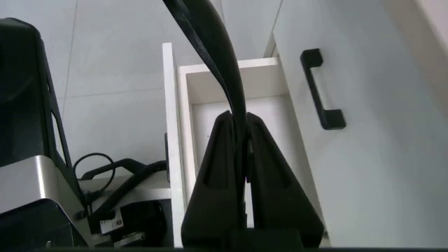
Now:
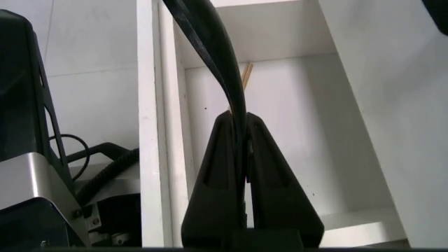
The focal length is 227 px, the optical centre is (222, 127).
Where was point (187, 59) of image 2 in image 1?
[194, 97]
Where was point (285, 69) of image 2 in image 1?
[268, 105]
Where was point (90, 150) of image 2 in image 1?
[114, 164]
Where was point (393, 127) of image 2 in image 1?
[318, 162]
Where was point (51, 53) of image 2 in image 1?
[71, 76]
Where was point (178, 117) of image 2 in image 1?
[190, 150]
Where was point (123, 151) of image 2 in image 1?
[141, 166]
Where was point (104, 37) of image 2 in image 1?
[118, 62]
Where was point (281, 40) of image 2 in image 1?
[264, 85]
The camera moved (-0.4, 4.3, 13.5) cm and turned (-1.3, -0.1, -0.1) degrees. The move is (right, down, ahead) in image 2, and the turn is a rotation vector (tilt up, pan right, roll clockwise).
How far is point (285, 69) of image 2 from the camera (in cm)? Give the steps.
In image 1: (268, 105)
Lens distortion: small
Without the rotation = (268, 105) rotated by (1.3, 0.1, 0.1) degrees = (269, 100)
Parallax in y = 100 - 69 = 31 px
Pixels from centre = 100 - 127 = -27 px
Depth = (focal length * move down - pixels from centre * move ahead) / parallax = (227 * 4.3 - (-27) * 13.5) / 31 = (976.1 - (-364.5)) / 31 = 1340.6 / 31 = 43.2 cm
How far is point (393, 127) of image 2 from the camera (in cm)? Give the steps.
In image 1: (318, 162)
Lens distortion: small
Without the rotation = (318, 162) rotated by (1.3, 0.1, 0.1) degrees = (318, 157)
Parallax in x = 318 - 393 = -75 px
Pixels from centre = 318 - 222 = 96 px
Depth = (focal length * move right - pixels from centre * move ahead) / parallax = (227 * (-0.4) - 96 * 13.5) / (-75) = (-90.8 - 1296) / (-75) = -1386.8 / (-75) = 18.5 cm
